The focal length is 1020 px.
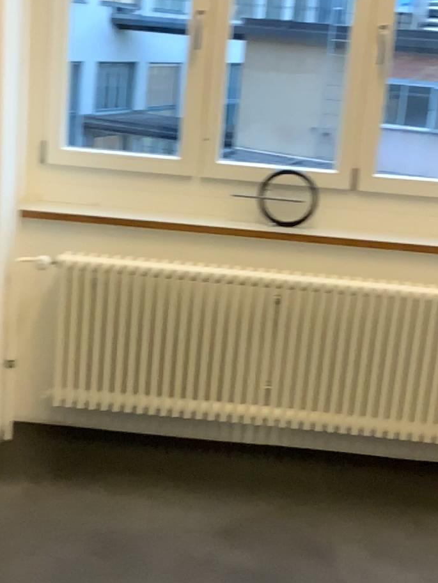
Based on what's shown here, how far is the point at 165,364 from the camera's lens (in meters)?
3.91

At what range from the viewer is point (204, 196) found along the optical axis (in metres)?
4.08

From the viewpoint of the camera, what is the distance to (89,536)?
3266mm

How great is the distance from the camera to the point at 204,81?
3932 millimetres

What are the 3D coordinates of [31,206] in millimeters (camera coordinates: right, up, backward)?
(-731, 333, -3967)

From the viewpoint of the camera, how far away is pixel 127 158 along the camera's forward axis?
4.13 metres

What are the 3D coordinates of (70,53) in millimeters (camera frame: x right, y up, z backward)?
(-582, 932, -3956)

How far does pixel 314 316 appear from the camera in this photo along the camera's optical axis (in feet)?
12.6

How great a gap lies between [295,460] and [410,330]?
0.68 m

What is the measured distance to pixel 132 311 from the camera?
12.7ft

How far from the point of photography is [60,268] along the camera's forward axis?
151 inches

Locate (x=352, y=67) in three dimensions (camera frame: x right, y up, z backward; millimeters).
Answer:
(509, 854, -3875)

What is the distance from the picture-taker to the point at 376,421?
3.93m
